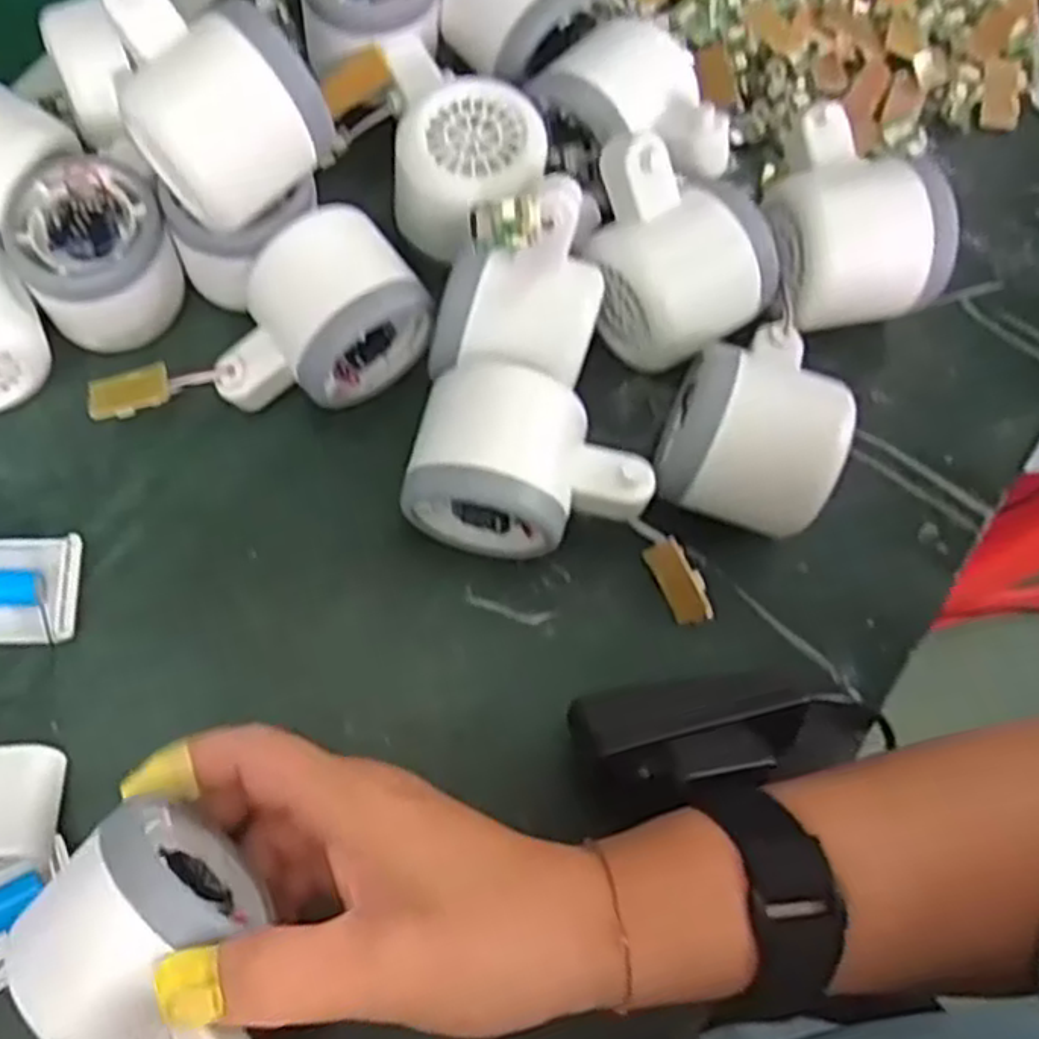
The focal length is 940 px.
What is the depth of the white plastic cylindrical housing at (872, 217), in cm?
36.8
